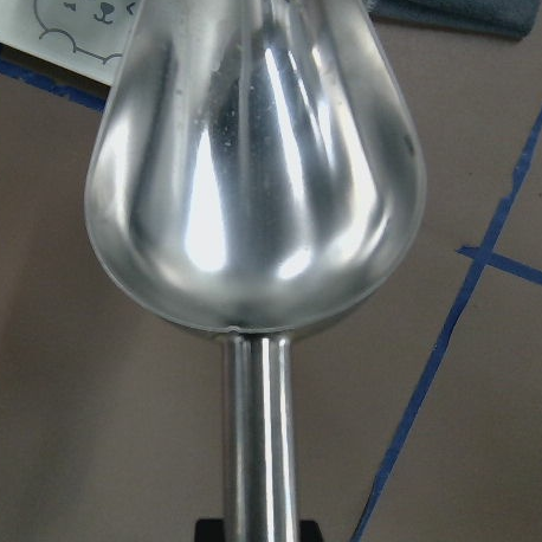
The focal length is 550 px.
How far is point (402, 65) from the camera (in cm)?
39.8
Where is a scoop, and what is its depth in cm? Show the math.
Position in the image: (253, 175)
Edge pixels: (97, 257), (401, 257)
Apparent size = 401 − 97 = 304 px
Real size ≈ 8.4 cm
Depth = focal length × real size / apparent size = 550 × 8.4 / 304 = 15.2 cm
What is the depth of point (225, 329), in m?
0.137
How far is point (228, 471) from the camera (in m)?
0.119
